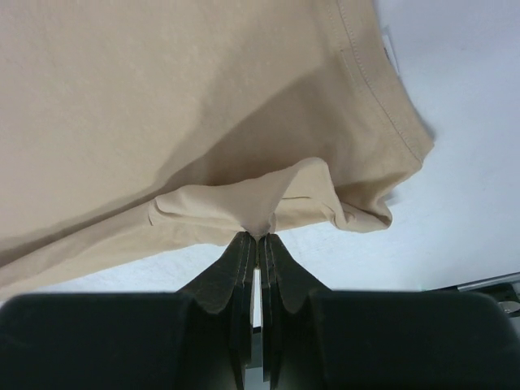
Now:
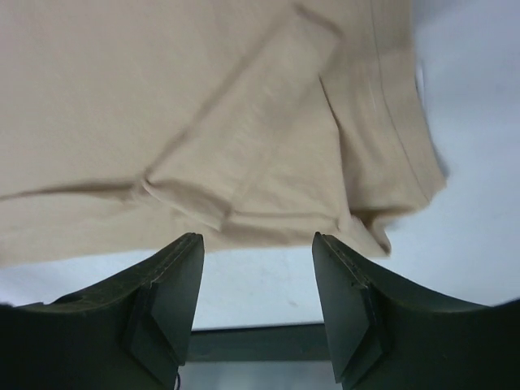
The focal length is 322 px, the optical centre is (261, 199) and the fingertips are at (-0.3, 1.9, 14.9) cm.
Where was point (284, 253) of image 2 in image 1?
[293, 231]
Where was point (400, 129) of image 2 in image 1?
[381, 98]
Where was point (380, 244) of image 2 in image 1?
[379, 216]
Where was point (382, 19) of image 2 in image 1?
out of view
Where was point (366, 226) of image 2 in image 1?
[362, 201]
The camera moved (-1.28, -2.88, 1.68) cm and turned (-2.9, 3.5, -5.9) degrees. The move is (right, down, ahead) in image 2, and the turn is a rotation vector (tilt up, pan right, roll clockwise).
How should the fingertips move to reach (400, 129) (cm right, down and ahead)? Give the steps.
In image 1: (381, 98)
Lens distortion: small
With the camera's turn undone = (381, 98) rotated by (2.9, -3.5, 5.9) degrees = (371, 94)
Disparity in y = 94 - 129 = -35 px
Pixels from centre = 94 - 199 = -105 px
Depth = (focal length × move down - pixels from centre × move ahead) / disparity = (322 × (-2.88) - (-105) × 1.68) / (-35) = (-927.36 - (-176.4)) / (-35) = -750.96 / (-35) = 21.5 cm
Right of the camera = (x - centre x) × depth / focal length = (400 - 261) × 21.5 / 322 = 9.3 cm
Down from the camera = (y - centre y) × depth / focal length = (129 - 199) × 21.5 / 322 = -4.7 cm
Offset = (right, down, depth) - fingertips = (9.3, -4.7, 21.5) - (-0.3, 1.9, 14.9) = (9.6, -6.6, 6.6) cm
Between the fingers? no
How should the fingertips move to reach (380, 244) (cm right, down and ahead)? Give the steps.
In image 1: (379, 216)
Lens distortion: small
With the camera's turn undone = (379, 216) rotated by (2.9, -3.5, 5.9) degrees = (355, 210)
Disparity in y = 210 - 244 = -34 px
Pixels from centre = 210 - 199 = 11 px
Depth = (focal length × move down - pixels from centre × move ahead) / disparity = (322 × (-2.88) - 11 × 1.68) / (-34) = (-927.36 - 18.48) / (-34) = -945.84 / (-34) = 27.8 cm
Right of the camera = (x - centre x) × depth / focal length = (380 - 261) × 27.8 / 322 = 10.3 cm
Down from the camera = (y - centre y) × depth / focal length = (244 - 199) × 27.8 / 322 = 3.9 cm
Offset = (right, down, depth) - fingertips = (10.3, 3.9, 27.8) - (-0.3, 1.9, 14.9) = (10.6, 2.0, 12.9) cm
Between the fingers? no
